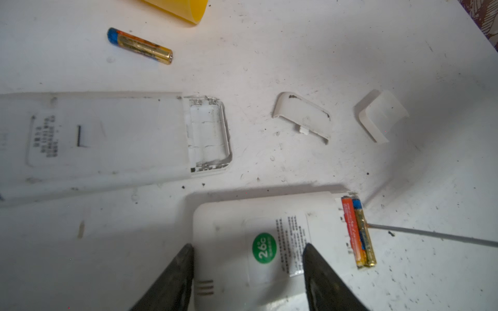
- Hey, is the hand aimed at the gold battery to within about 2 in?
- No.
- Depth of the gold battery from the viewer?
- 5.0 in.
